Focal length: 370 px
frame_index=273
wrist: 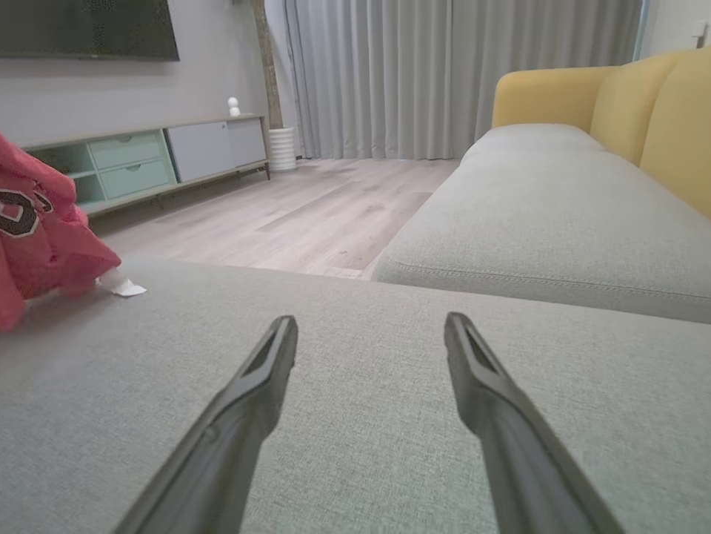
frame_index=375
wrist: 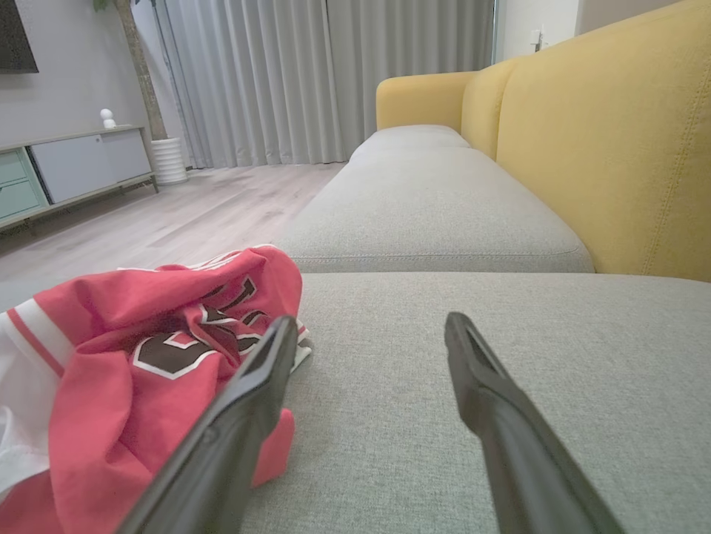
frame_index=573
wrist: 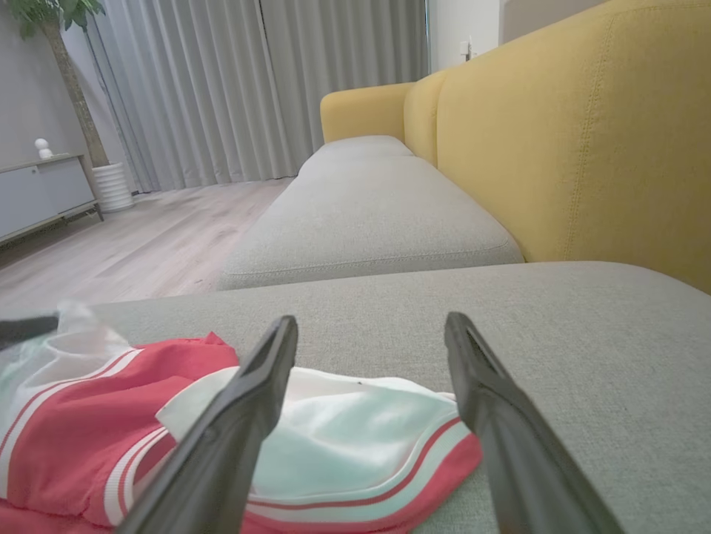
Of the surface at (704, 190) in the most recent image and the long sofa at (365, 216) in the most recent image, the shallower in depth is the surface at (704, 190) in the most recent image.
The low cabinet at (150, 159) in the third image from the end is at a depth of 213 centimetres.
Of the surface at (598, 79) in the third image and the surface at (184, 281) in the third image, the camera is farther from the surface at (184, 281) in the third image.
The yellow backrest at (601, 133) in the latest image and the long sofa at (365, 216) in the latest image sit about 40 centimetres from each other.
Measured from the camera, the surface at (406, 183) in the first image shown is 261 centimetres away.
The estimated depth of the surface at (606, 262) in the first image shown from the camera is 47 centimetres.
